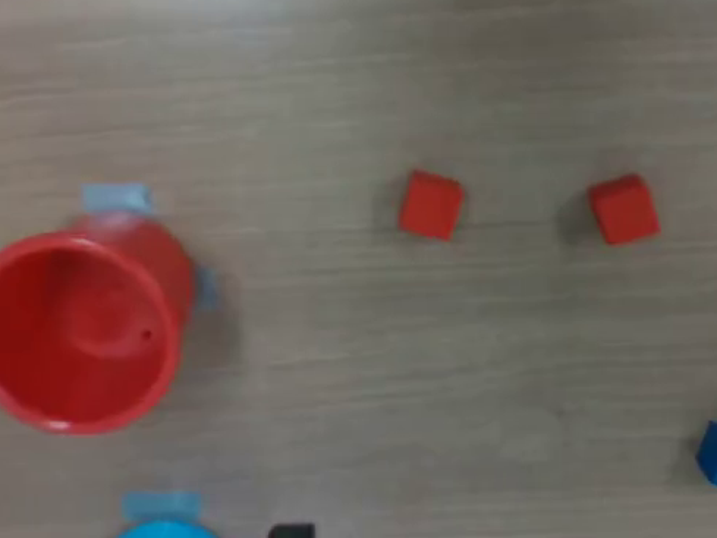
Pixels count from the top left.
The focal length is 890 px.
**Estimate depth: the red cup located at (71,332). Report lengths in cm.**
~47.2cm

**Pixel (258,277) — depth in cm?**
~47.0cm

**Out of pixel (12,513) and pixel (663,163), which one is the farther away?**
pixel (12,513)

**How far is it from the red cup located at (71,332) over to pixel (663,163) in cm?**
~31.3cm

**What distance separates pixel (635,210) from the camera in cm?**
~42.3cm

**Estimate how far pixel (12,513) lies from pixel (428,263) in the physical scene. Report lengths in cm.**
~27.6cm

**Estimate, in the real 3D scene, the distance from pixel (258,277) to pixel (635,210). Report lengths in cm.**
~19.2cm

